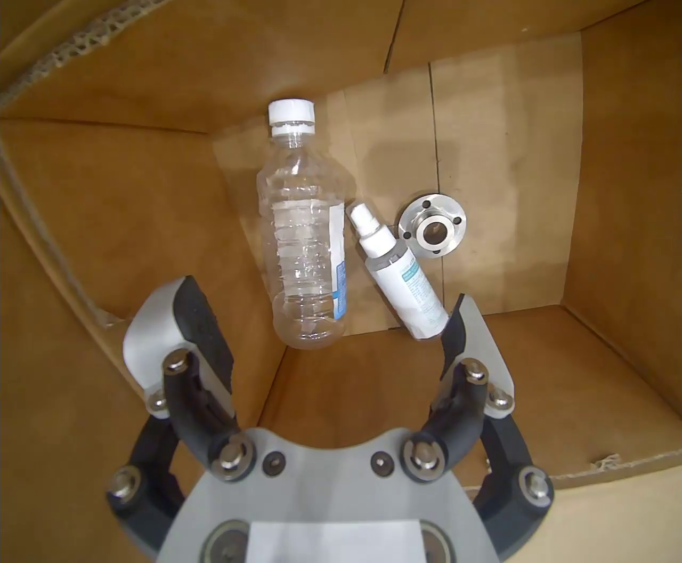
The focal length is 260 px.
1. i need the depth for the surface at (x=571, y=334)
A rough figure will do.
204 millimeters
2. From where the camera stands, is the surface at (x=446, y=397) or the surface at (x=228, y=153) closer?
The surface at (x=446, y=397)
3. Determine whether the surface at (x=556, y=393) or the surface at (x=513, y=224) is closer to the camera.
The surface at (x=556, y=393)
